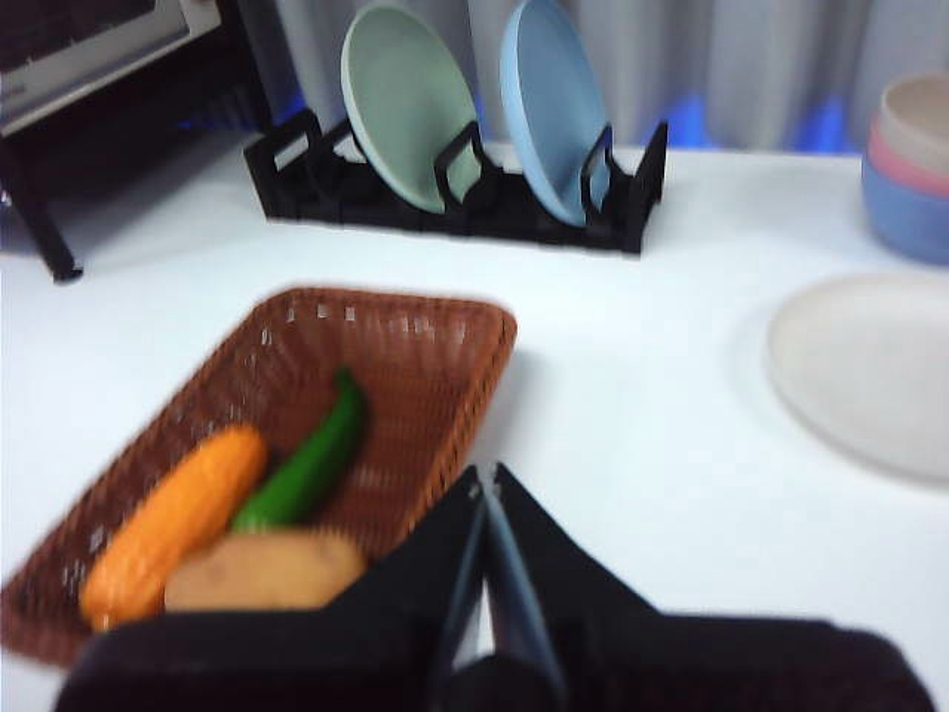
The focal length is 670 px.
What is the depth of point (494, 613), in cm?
11.6
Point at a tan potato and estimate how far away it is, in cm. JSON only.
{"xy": [263, 571], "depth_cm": 30.3}
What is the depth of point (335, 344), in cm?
49.1
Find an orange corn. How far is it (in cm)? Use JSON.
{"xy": [175, 521], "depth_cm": 34.6}
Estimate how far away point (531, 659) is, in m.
0.09
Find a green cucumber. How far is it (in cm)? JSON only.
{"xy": [309, 460], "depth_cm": 38.6}
